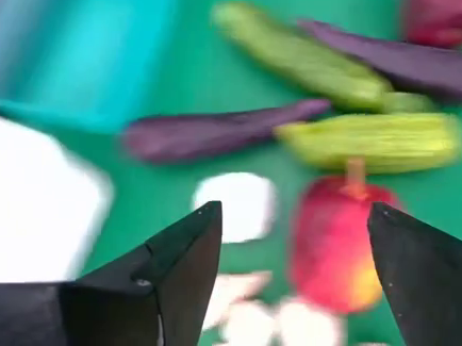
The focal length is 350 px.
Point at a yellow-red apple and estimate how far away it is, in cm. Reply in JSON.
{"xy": [336, 242], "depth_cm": 20.7}
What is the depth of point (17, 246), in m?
0.259
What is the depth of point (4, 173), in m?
0.256
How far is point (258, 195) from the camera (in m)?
0.256
